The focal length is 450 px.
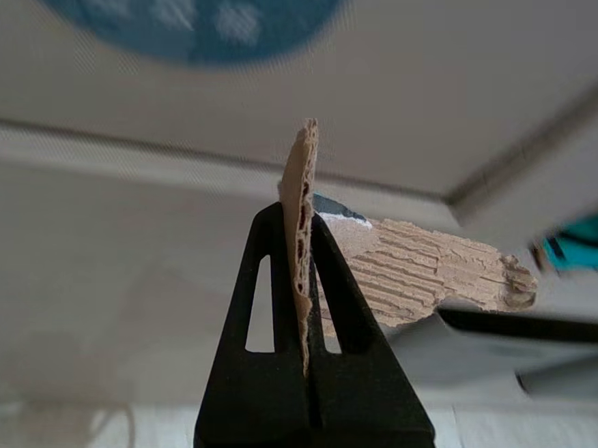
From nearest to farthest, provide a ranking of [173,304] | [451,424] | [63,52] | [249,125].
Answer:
[63,52], [249,125], [173,304], [451,424]

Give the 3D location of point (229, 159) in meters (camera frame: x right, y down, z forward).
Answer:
(-0.029, -0.027, 0.184)

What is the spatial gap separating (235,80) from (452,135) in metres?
0.09

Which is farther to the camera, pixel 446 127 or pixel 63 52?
pixel 446 127

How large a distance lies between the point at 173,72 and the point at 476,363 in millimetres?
598

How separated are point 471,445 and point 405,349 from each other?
1.334ft

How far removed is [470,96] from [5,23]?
0.15 meters

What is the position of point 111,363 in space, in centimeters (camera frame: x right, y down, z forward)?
(-18.0, 13.4, 40.4)

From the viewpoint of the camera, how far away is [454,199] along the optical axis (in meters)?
0.23

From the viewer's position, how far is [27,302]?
0.871 feet

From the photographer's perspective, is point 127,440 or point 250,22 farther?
point 127,440

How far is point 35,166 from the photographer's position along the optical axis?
0.543 feet

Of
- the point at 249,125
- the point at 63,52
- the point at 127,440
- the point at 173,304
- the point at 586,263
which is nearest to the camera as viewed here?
the point at 63,52

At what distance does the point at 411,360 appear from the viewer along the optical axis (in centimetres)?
57.9

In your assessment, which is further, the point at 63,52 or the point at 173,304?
the point at 173,304

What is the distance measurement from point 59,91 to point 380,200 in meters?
0.14

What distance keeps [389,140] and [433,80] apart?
31mm

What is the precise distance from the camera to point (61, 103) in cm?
14.7

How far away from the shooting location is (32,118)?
0.494 feet

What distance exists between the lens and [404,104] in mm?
168

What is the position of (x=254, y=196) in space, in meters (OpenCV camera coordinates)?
(-0.020, -0.012, 0.195)

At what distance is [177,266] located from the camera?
24.1cm

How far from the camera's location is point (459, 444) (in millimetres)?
802
